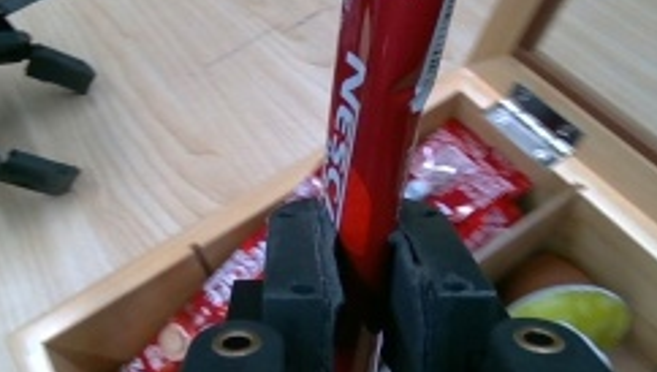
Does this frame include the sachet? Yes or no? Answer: yes
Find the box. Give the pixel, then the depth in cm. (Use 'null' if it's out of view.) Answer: column 137, row 286, 22.8 centimeters
